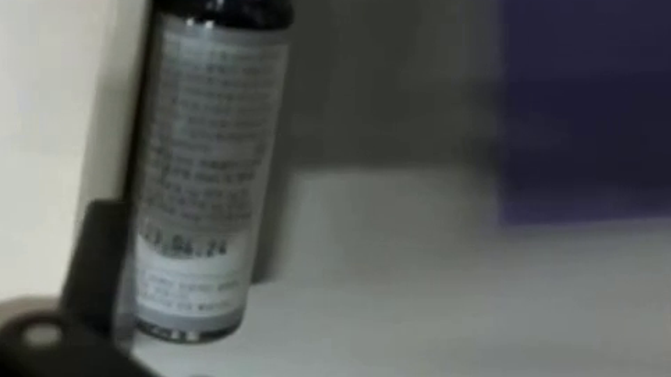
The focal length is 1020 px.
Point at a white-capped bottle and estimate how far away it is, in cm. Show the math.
Position in the image: (213, 91)
Endpoints: (144, 108), (276, 125)
Size in the image = sqrt((276 - 144)^2 + (125 - 108)^2) = 133 px
Physical size: about 2.3 cm
Distance = focal length * physical size / size in the image = 1020 * 2.3 / 133 = 17.6 cm
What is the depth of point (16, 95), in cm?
18.9
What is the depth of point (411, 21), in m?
0.18
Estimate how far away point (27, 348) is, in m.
0.11
